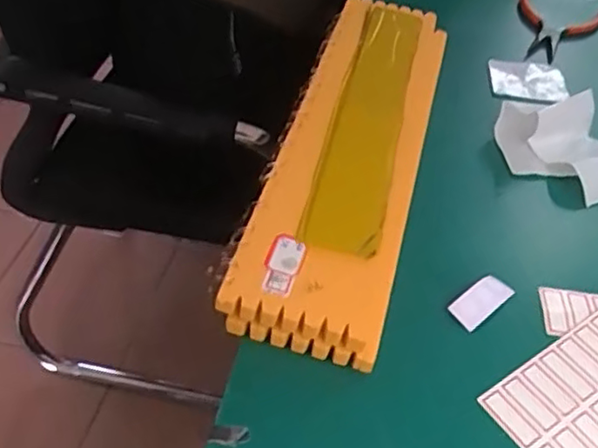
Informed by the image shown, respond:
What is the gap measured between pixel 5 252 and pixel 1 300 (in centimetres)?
13.9

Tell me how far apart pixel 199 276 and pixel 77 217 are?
1.495 feet

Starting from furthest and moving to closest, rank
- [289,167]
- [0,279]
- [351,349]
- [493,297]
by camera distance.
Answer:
[0,279], [289,167], [493,297], [351,349]

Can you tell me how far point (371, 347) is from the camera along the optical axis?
323 mm

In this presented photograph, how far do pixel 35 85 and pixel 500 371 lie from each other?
57.8 cm

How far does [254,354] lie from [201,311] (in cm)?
100.5

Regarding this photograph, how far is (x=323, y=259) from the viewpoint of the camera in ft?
1.142

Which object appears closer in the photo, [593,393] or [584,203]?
[593,393]

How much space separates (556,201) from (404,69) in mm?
149

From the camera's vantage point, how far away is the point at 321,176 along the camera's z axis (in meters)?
0.390

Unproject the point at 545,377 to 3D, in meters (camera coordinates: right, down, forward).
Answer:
(0.133, 0.083, 0.338)

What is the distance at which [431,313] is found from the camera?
1.173 feet

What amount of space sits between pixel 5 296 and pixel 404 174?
105.4 cm

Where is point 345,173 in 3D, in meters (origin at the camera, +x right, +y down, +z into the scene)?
(0.029, -0.032, 0.392)

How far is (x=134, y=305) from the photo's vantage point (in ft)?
4.360

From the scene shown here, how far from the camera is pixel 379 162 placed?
16.04 inches

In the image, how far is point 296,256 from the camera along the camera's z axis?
13.76 inches

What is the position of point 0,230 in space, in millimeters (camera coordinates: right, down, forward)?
(-644, 13, 1365)

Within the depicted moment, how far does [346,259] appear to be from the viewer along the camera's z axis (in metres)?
0.350

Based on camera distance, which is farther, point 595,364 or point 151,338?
point 151,338

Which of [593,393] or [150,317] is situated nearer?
[593,393]

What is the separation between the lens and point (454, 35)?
22.70 inches

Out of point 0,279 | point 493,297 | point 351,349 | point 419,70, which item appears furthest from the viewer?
point 0,279
